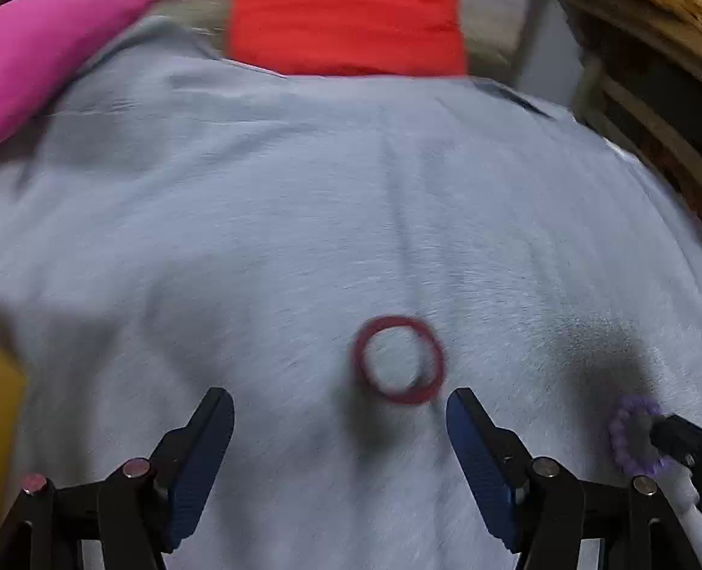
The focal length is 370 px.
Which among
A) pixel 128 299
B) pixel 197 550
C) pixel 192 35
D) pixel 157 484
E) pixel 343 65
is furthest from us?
pixel 343 65

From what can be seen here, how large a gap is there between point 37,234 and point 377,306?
0.933ft

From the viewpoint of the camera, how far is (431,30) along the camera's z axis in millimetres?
493

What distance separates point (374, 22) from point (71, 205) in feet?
1.615

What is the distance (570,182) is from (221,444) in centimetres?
37.5

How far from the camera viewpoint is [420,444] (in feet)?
0.528

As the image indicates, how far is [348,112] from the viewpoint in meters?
0.355

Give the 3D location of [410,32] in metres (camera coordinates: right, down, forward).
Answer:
(0.098, -0.401, 0.488)

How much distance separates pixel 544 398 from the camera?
17.8 centimetres

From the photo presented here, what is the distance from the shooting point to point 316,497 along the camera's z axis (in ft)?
0.471

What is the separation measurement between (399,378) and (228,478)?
0.096 m

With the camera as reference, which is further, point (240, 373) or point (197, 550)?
point (240, 373)

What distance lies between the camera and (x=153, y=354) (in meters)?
0.179

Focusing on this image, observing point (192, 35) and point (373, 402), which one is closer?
point (373, 402)

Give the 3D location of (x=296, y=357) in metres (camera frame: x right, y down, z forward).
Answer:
(-0.028, 0.037, 0.186)

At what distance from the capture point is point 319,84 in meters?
0.407

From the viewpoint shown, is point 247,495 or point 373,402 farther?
point 373,402

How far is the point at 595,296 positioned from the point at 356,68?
0.450 metres

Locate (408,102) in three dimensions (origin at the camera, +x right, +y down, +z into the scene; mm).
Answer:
(67, -211, 390)

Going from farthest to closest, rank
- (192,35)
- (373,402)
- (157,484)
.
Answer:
(192,35), (373,402), (157,484)

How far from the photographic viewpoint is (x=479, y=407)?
100mm

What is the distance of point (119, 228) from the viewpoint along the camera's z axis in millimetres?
236

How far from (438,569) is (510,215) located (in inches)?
9.70
